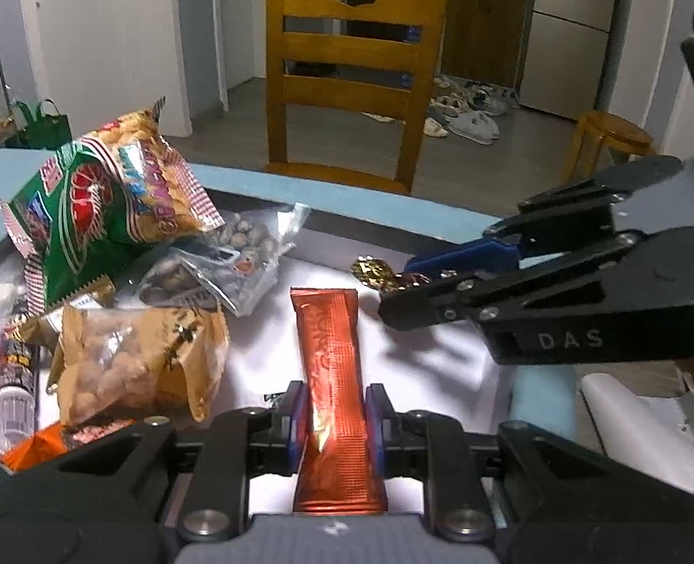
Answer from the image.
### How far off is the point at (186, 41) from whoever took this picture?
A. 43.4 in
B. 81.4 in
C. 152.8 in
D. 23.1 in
B.

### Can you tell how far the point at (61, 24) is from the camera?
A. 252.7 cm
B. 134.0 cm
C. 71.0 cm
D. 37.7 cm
B.

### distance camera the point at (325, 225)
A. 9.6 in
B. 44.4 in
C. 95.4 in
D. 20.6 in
A.

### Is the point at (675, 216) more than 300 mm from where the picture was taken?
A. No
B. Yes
A.

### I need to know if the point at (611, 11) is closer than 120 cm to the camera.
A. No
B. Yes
A.

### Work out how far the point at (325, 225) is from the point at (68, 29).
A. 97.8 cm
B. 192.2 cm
B.

